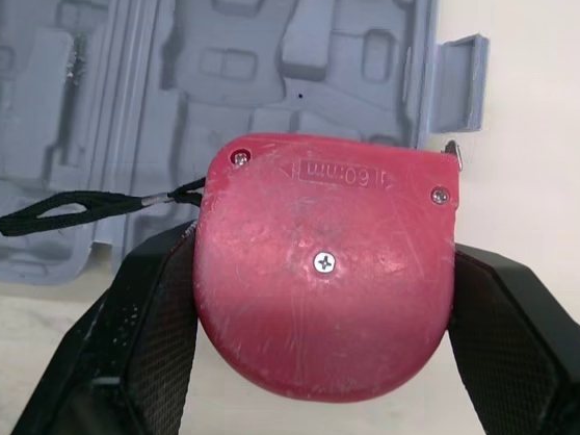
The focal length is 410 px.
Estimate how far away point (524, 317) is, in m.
0.066
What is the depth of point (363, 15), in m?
0.179
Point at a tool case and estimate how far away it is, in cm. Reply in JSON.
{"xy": [123, 70], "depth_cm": 16.0}
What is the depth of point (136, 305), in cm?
6.5
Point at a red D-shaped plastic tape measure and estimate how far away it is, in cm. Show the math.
Location: (324, 260)
Opposite edges: (312, 399), (336, 139)
Span in the image = sqrt((336 - 312)^2 + (399 - 139)^2) = 261 px
Actual span: about 5.5 cm
Distance from the camera = focal length * actual span / span in the image = 410 * 5.5 / 261 = 8.6 cm
